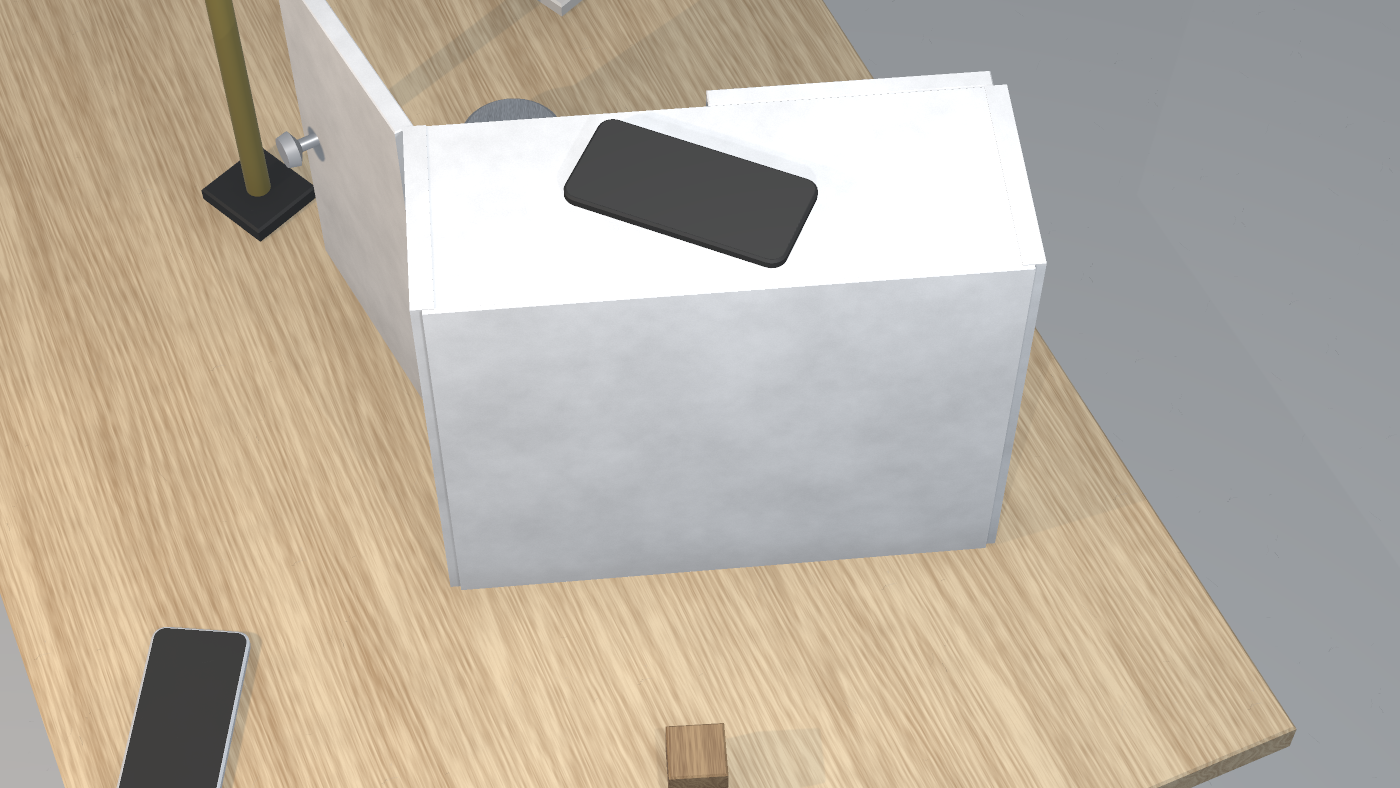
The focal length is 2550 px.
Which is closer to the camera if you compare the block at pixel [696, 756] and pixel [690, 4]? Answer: The block at pixel [696, 756].
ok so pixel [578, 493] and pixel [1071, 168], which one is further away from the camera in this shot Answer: Pixel [1071, 168].
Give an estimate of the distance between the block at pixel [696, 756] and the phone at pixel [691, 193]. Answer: Approx. 0.39 meters.
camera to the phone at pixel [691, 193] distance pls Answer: Approx. 1.64 meters.
